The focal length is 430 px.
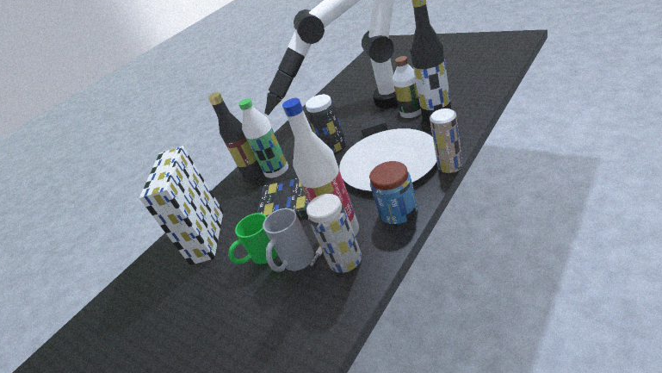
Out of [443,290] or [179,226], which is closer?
[179,226]

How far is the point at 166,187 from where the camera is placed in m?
0.823

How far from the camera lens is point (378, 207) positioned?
841mm

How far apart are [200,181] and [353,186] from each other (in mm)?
344

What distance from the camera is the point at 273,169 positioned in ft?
3.596

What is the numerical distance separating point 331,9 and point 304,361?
820mm

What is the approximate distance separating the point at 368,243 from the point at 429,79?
436mm

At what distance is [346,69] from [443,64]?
559mm

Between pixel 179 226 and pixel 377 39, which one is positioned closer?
pixel 179 226

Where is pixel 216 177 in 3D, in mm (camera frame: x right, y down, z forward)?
(-667, -54, 2536)

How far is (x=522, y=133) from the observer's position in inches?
79.56

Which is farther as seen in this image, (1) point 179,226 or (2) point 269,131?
(2) point 269,131

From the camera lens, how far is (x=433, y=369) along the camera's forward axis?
127.5cm

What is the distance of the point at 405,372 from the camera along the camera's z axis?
1296 millimetres

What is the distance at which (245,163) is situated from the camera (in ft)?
3.638

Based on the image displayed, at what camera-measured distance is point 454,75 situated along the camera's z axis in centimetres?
125.1

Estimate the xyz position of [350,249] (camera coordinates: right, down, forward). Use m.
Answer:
(0.035, 0.112, 0.761)

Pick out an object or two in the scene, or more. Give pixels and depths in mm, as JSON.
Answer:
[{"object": "block", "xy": [373, 127], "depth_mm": 1101}, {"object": "plate", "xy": [386, 149], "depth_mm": 1055}, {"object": "can", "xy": [446, 140], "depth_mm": 866}, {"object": "mug", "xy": [287, 240], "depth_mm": 784}]
